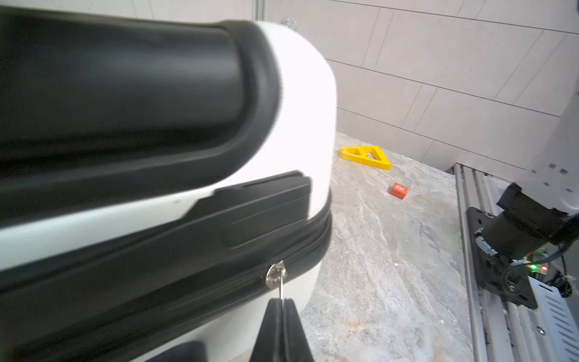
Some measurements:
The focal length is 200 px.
* **the silver slider camera range:** 0.119 m.
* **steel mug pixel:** Steel mug not visible.
* **the spot at (288, 131) z-depth:** 0.086 m.
